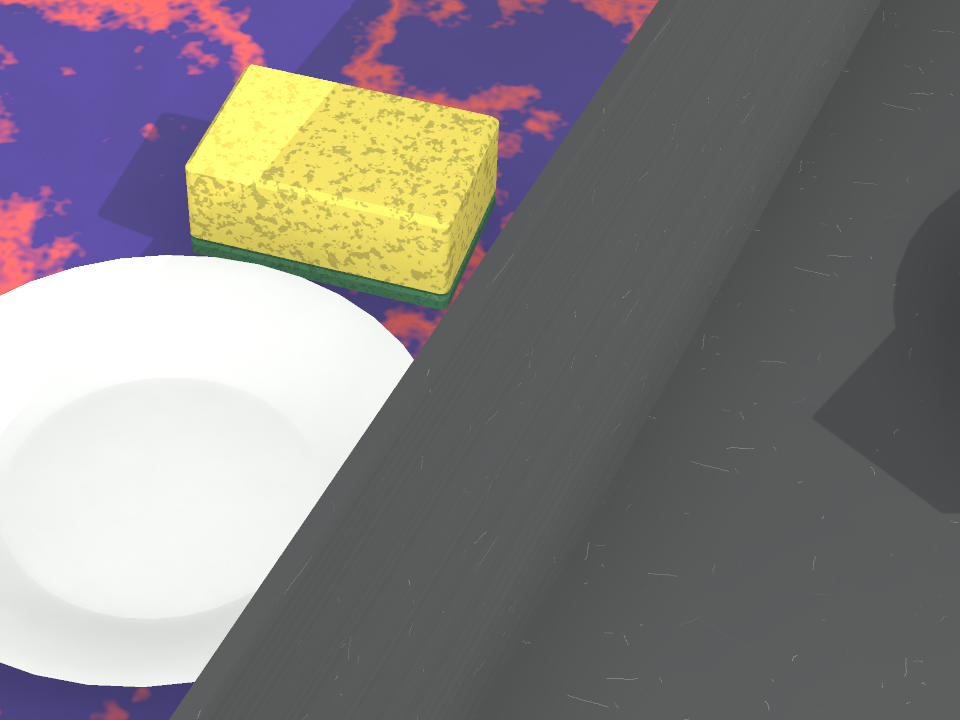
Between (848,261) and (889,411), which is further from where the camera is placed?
(848,261)

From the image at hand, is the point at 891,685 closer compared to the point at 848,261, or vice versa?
the point at 891,685

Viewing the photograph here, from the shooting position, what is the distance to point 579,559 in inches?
25.50

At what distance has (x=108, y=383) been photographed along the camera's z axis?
689mm

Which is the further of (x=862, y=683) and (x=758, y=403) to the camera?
(x=758, y=403)

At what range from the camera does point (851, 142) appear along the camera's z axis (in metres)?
0.784

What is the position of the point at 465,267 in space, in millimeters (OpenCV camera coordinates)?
(-5, -30, 734)

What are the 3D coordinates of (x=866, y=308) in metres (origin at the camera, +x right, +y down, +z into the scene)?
(0.124, -0.017, 0.725)

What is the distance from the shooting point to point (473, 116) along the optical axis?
0.732 meters

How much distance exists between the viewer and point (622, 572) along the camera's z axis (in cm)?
64.5

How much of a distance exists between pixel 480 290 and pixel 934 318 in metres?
0.281

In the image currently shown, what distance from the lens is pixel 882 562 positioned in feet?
2.134

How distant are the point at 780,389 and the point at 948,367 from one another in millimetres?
55

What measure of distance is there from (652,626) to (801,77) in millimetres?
210

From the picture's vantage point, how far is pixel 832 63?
0.790 meters

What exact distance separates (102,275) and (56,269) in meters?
0.037

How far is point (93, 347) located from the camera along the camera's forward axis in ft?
2.271

